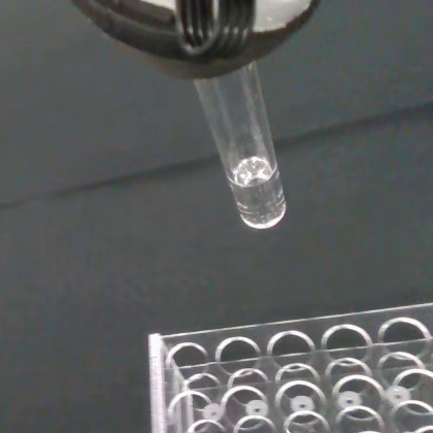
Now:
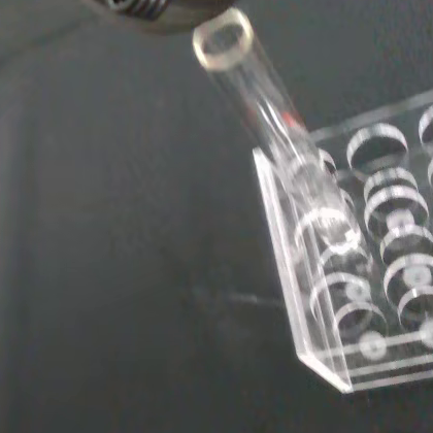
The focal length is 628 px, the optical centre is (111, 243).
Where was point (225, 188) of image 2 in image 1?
[102, 363]
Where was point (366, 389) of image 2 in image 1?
out of view
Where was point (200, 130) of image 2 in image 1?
[88, 311]
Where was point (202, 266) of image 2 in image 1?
[75, 430]
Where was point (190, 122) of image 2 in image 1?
[80, 303]
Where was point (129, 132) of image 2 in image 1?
[29, 303]
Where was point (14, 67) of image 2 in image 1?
out of view
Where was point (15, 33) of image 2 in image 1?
out of view
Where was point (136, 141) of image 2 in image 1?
[34, 312]
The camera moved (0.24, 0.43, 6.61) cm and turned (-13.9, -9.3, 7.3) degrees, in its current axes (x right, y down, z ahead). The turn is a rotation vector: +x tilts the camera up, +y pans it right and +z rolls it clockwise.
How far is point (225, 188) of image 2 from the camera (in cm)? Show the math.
In image 1: (102, 363)
Lens distortion: small
Without the rotation = (102, 363) rotated by (13.9, 9.3, -7.3) degrees = (210, 203)
Shift in x = 210 - 225 = -15 px
Pixels from centre = 210 - 111 = 99 px
Depth = (focal length * move right - pixels from centre * move ahead) / shift = (628 * 0.24 - 99 * 6.61) / (-15) = (150.72 - 654.39) / (-15) = -503.67 / (-15) = 33.6 cm
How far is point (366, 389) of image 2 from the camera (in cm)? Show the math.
In image 1: out of view, so can't triangulate
Estimated depth ~ 27.2 cm
